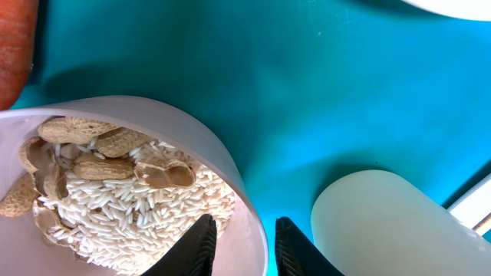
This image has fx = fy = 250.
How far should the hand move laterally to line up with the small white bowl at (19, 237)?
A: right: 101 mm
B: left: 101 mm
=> B
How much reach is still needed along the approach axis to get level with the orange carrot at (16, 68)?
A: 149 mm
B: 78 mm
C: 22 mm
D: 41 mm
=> C
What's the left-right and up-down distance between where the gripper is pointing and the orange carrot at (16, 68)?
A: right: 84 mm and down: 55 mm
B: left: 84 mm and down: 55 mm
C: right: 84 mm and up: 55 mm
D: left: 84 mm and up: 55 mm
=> D
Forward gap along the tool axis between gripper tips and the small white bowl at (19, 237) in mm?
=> 9 mm
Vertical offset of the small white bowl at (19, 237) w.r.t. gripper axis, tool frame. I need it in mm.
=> down: 16 mm
